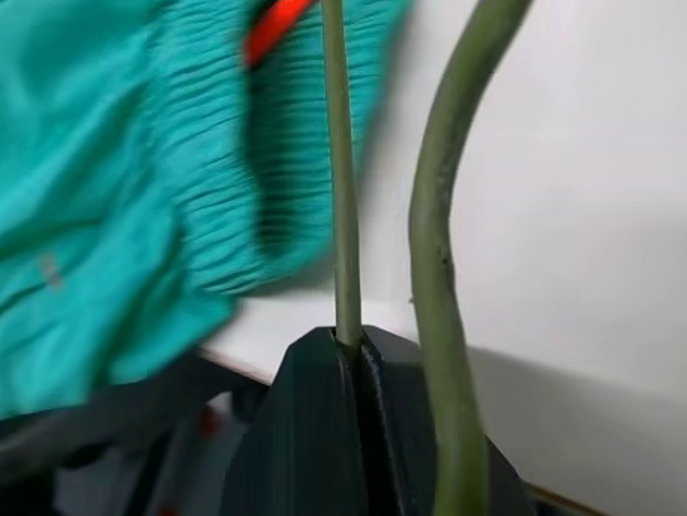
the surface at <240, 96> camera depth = 5.1in
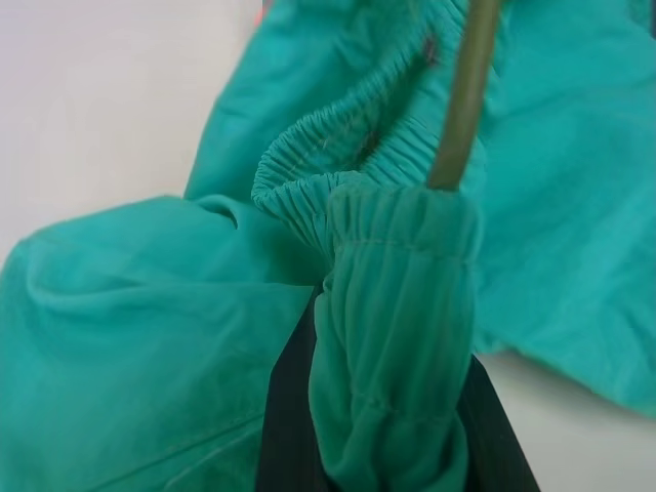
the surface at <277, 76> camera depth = 5.6in
